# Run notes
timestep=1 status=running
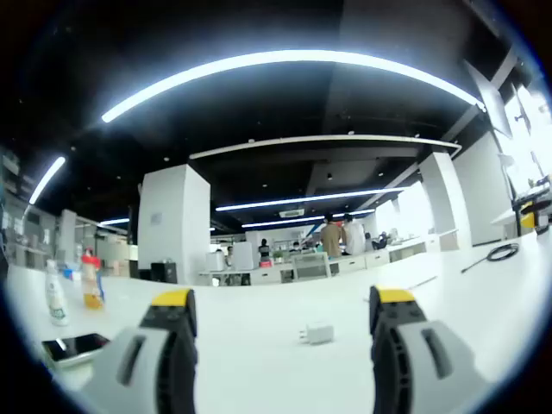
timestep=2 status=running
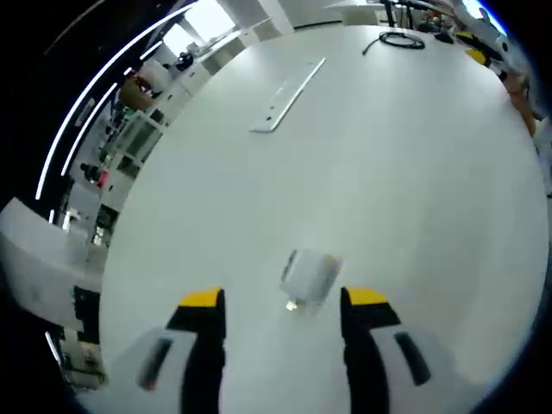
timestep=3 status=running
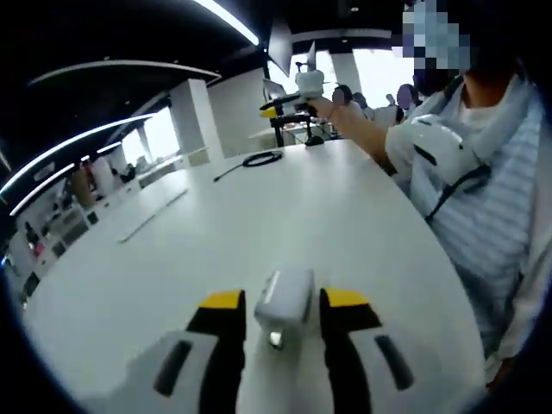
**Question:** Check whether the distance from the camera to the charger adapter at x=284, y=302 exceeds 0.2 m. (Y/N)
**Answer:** N.

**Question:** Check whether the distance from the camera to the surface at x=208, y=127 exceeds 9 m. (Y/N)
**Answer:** N.

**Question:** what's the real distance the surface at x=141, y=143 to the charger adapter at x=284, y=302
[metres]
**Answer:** 7.4 m.

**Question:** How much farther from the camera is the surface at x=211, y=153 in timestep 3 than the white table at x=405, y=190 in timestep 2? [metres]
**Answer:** 4.1 m.

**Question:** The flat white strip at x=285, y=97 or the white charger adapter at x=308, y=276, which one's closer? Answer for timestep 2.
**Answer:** The white charger adapter.

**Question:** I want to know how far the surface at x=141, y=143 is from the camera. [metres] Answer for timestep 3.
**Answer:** 4.9 m.

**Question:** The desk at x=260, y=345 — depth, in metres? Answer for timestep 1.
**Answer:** 0.3 m.

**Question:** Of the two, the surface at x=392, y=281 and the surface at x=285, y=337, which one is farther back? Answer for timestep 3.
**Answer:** The surface at x=392, y=281.

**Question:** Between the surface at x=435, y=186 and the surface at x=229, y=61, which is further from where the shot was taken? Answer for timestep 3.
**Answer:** The surface at x=229, y=61.

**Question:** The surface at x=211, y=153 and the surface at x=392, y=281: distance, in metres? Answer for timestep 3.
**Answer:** 4.8 m.

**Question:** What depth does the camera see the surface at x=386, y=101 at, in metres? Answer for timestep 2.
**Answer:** 0.2 m.

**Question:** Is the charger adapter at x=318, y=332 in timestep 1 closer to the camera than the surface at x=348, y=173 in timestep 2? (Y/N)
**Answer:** N.

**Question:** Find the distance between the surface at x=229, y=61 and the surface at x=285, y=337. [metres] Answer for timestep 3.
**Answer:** 5.3 m.

